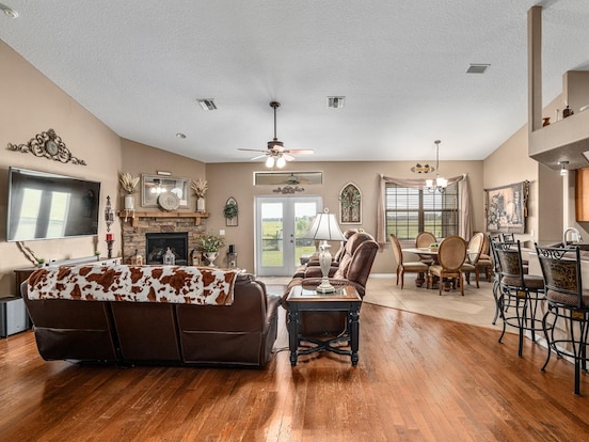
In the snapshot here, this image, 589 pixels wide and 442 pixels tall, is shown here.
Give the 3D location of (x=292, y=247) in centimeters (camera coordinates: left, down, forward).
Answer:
(2, 61, 821)

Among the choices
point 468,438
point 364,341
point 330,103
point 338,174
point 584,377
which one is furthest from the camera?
point 338,174

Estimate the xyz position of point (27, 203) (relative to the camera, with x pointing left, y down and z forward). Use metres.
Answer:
(3.45, -0.23, 4.74)

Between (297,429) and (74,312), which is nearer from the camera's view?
(297,429)

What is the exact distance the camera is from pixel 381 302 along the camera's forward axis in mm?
5489

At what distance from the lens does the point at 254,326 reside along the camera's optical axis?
2.87 meters

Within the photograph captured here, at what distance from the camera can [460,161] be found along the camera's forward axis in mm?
7912

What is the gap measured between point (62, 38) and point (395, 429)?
4.95 m

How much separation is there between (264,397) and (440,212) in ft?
22.0

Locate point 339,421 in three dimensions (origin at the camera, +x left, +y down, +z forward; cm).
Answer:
(-30, 129, 226)

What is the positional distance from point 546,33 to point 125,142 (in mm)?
6900

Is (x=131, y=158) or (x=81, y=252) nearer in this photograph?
(x=81, y=252)

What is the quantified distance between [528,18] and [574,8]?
401mm

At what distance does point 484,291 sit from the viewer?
6.10 meters

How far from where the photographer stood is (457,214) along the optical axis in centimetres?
797

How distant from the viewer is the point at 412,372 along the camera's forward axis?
2.97m

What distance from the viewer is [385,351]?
343 centimetres

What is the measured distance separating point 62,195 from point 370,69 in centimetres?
470

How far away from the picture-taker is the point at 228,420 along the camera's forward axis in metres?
2.32

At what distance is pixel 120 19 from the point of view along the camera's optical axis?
142 inches

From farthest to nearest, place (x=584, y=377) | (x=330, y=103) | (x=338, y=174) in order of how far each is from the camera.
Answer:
(x=338, y=174)
(x=330, y=103)
(x=584, y=377)

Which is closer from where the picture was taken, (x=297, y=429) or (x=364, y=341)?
(x=297, y=429)

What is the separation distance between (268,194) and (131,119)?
325 centimetres
